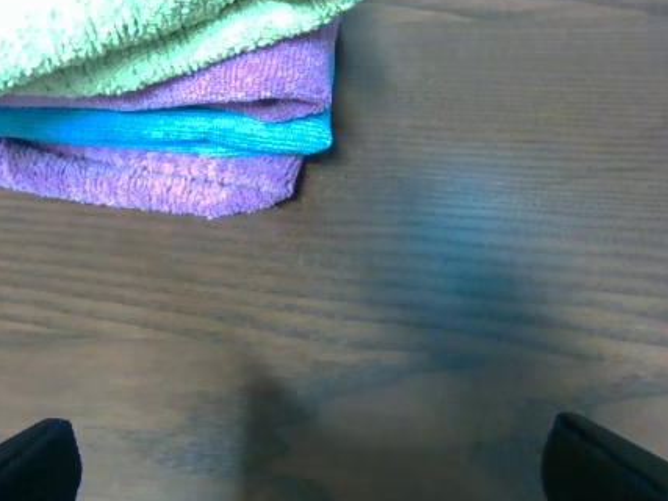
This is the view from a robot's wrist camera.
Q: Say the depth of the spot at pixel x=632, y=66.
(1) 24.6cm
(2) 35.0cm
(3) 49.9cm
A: 1
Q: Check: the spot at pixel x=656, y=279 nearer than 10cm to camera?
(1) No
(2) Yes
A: 1
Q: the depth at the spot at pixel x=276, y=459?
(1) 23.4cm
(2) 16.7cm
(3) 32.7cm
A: 2
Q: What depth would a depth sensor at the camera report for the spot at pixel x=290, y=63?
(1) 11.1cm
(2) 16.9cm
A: 2
